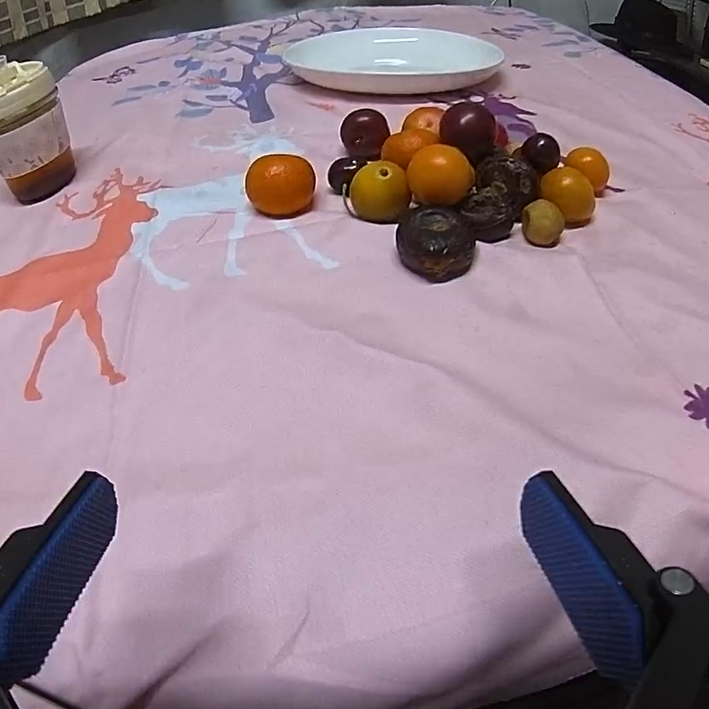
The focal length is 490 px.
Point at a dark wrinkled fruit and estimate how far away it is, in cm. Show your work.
Location: (432, 237)
Edge pixels: (396, 244), (475, 244)
Size in pixels = 475 - 396 = 79 px
Actual size ≈ 4.2 cm
Depth = focal length × actual size / size in pixels = 490 × 4.2 / 79 = 26.1 cm
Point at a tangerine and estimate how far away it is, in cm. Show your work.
Location: (276, 183)
Edge pixels: (245, 185), (315, 185)
Size in pixels = 315 - 245 = 70 px
Actual size ≈ 4.5 cm
Depth = focal length × actual size / size in pixels = 490 × 4.5 / 70 = 31.5 cm
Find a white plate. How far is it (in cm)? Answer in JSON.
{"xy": [396, 60], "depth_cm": 54.2}
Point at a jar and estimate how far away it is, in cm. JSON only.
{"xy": [18, 114], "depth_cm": 32.5}
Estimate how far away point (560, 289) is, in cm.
23.7
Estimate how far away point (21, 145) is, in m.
0.343
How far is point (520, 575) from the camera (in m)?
0.133
